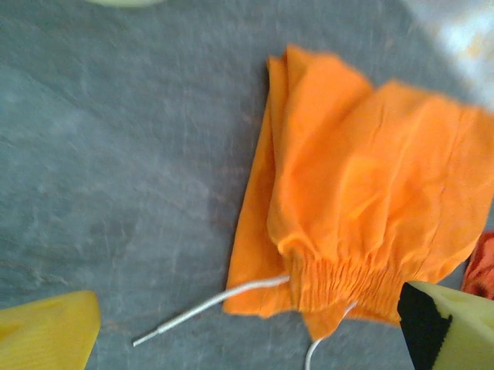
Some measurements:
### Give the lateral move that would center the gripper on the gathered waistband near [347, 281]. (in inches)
The side-to-side move that centers the gripper on the gathered waistband near [347, 281] is 3.4 in right.

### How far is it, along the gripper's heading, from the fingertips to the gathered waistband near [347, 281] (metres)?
In the pointing direction, the distance still to close between the jaws and the gathered waistband near [347, 281] is 0.131 m.

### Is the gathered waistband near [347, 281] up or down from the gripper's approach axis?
In the gripper's frame, the vertical direction toward the gathered waistband near [347, 281] is down.

